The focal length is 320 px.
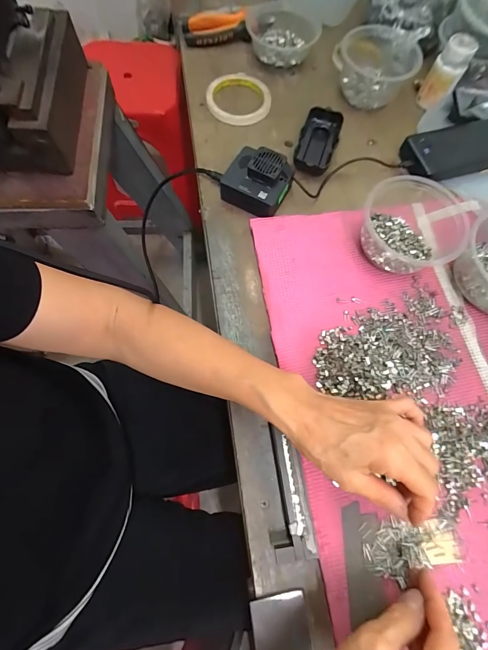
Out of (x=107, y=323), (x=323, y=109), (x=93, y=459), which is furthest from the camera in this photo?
(x=323, y=109)

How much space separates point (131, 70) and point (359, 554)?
1.09 meters

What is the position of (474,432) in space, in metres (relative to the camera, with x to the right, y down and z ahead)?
(0.242, 0.113, 0.335)

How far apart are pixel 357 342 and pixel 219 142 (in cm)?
38.7

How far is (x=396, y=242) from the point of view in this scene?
39.2 cm

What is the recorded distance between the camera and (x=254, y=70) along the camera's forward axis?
0.52m

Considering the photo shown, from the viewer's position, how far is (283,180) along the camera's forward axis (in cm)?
40.8

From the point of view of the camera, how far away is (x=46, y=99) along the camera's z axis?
410 millimetres

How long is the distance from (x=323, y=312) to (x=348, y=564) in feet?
0.82

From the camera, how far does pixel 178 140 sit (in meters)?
0.81

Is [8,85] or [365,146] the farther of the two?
[365,146]

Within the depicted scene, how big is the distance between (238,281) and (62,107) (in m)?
0.36

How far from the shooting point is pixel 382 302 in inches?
15.12

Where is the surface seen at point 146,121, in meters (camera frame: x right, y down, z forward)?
(-0.248, -0.517, 0.811)

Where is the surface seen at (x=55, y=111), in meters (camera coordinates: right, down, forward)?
(-0.265, -0.300, 0.449)

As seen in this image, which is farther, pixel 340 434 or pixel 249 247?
pixel 249 247

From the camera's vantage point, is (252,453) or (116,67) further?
(116,67)

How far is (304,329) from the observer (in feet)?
1.22

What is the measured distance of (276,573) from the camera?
302mm

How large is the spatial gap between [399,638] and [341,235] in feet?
1.28

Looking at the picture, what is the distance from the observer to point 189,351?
0.957 ft

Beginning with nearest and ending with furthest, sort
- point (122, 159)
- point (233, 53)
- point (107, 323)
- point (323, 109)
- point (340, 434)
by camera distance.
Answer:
point (340, 434)
point (107, 323)
point (323, 109)
point (233, 53)
point (122, 159)

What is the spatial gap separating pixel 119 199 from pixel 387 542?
1.11m
